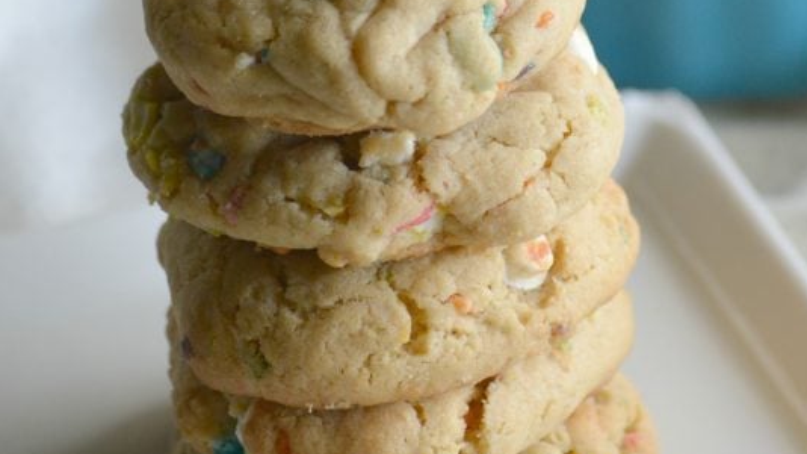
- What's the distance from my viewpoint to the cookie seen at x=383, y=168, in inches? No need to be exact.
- approximately 18 in
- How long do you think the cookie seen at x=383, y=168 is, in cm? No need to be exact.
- approximately 6 cm
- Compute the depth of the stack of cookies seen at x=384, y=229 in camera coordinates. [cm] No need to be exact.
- approximately 44 cm
